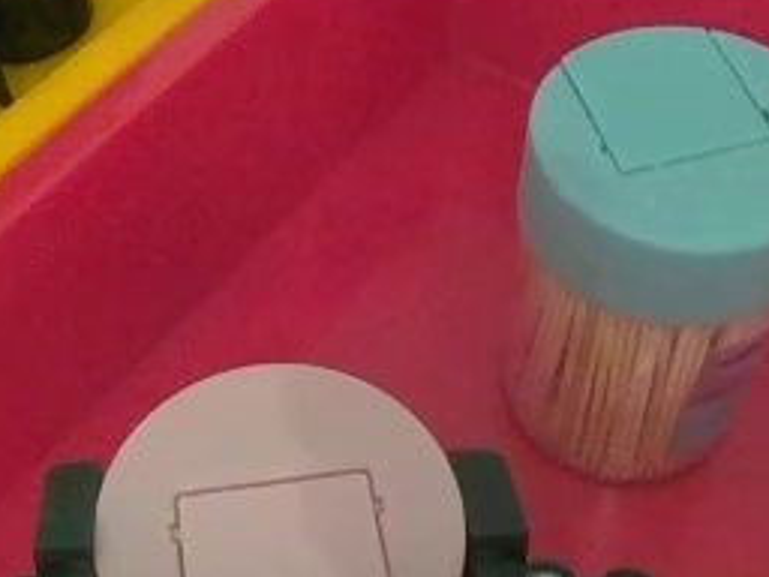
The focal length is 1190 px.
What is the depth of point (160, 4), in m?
0.243
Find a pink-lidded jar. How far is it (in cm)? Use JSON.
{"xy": [277, 557], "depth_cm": 14.8}
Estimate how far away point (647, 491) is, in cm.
23.2
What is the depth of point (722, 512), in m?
0.227
